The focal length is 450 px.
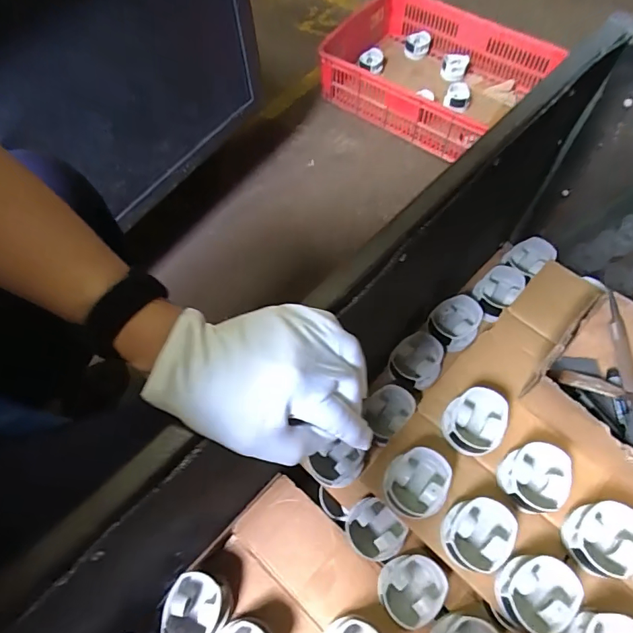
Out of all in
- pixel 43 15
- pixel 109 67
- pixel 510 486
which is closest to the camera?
pixel 510 486

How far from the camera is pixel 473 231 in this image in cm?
64.2

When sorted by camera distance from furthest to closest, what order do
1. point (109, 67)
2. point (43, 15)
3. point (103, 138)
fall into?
1. point (103, 138)
2. point (109, 67)
3. point (43, 15)

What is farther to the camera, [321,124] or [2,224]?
[321,124]

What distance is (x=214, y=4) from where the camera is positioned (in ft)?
2.85

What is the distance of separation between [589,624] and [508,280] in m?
0.46

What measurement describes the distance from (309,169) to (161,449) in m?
1.12

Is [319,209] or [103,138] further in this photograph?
[319,209]

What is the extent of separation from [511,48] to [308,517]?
1389 millimetres

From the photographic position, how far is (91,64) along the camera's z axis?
0.71 metres

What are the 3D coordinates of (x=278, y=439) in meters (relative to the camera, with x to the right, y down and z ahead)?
(-0.024, 0.079, 0.280)

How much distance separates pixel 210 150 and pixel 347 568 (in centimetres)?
86.4

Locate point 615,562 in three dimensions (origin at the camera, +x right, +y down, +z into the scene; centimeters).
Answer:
(32.6, 26.9, 46.9)

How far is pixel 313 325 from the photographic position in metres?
0.31

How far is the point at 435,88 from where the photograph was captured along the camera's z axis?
4.971ft

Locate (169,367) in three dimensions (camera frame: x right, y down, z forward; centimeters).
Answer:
(-9.2, 3.3, 28.0)

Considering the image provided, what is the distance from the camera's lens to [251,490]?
1.884ft

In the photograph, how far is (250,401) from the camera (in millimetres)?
273

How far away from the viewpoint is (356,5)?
1630 mm

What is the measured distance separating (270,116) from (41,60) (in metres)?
0.74

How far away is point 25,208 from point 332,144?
1262mm

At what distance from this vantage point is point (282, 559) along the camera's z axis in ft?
1.84

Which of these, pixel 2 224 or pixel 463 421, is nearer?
pixel 2 224
